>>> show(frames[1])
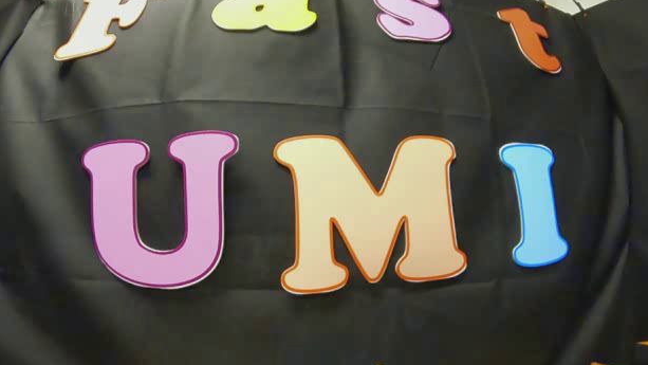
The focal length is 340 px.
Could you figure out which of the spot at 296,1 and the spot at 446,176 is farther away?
The spot at 296,1.
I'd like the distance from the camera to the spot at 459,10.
About 30.5 inches.
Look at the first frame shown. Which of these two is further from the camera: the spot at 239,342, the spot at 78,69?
The spot at 78,69.
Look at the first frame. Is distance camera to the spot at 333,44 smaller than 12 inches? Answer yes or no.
No.
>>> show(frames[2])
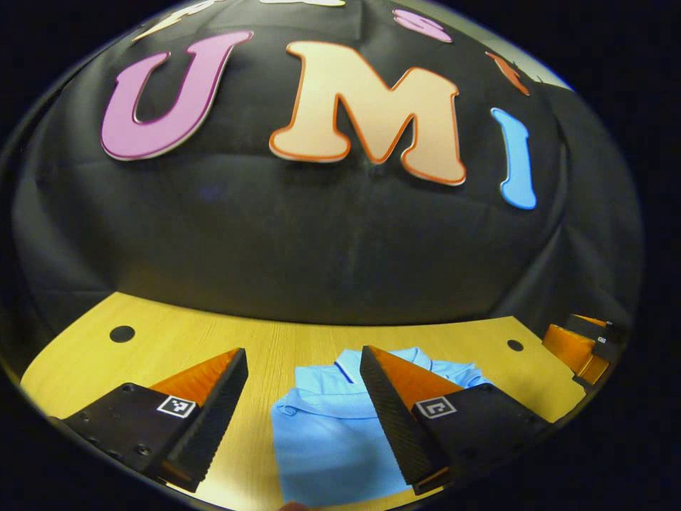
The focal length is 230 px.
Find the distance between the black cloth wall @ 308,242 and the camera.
About 12.9 inches.
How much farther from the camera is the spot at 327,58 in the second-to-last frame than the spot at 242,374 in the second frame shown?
22.3 inches.
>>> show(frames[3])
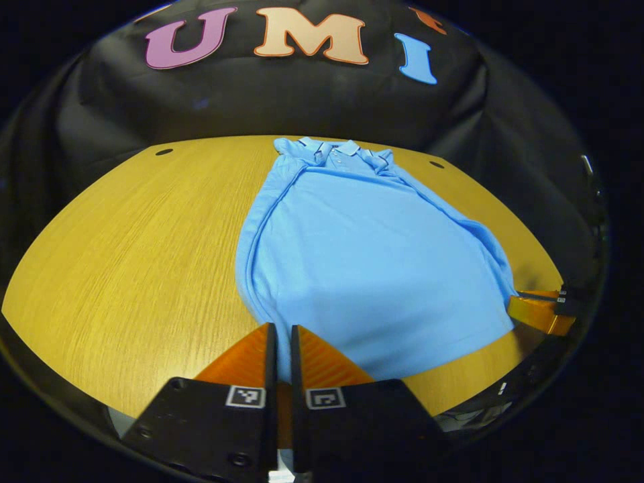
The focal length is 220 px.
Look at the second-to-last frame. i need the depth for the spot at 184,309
About 13.1 inches.
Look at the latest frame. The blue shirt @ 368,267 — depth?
About 7.8 inches.
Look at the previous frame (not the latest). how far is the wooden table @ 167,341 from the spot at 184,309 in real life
About 3.8 inches.
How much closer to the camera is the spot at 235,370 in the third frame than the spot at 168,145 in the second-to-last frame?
5.5 inches.
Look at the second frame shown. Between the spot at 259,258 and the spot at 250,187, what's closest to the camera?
The spot at 250,187.
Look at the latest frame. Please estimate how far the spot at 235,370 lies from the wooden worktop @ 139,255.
About 7.1 inches.
